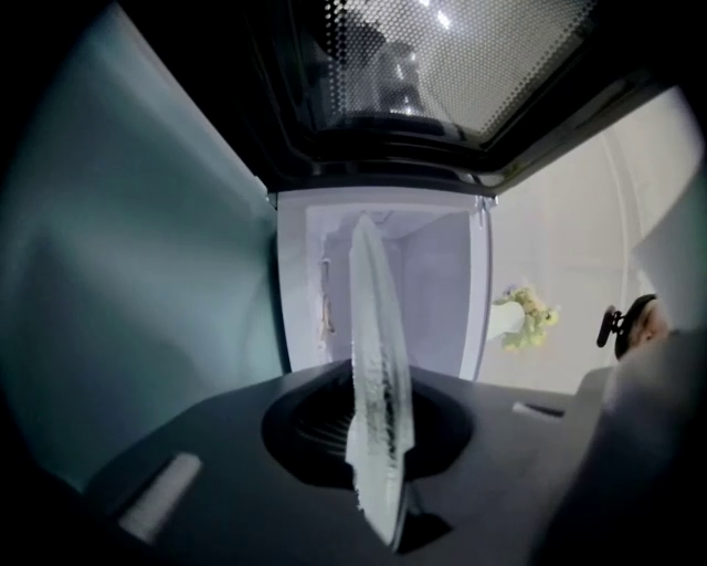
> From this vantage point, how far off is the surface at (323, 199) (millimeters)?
144 mm
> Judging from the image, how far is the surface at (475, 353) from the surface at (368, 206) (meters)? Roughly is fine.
0.22 m
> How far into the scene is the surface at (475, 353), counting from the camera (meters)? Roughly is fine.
0.17 m
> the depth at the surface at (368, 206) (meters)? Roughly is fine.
0.15 m
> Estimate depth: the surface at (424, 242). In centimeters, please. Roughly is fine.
28 cm
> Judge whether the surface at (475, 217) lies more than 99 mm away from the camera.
yes
